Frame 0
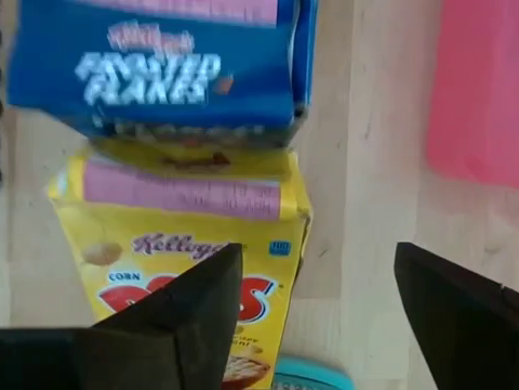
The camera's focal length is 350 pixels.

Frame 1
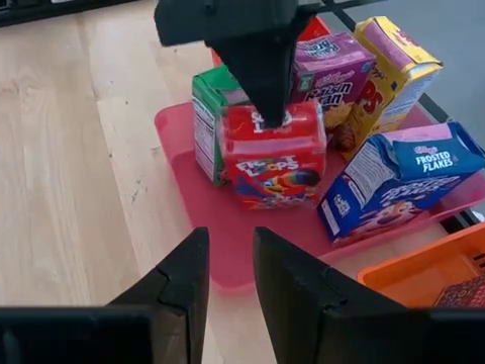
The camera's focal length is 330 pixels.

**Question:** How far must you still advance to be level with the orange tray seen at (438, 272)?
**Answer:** The orange tray seen at (438, 272): 15.3cm.

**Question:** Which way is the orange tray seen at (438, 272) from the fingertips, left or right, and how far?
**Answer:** Close to 20.8cm to the right.

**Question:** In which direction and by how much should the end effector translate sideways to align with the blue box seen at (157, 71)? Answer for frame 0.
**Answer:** Roughly 4.1cm to the left.

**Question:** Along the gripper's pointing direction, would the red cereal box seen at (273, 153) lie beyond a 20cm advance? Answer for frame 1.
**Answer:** No

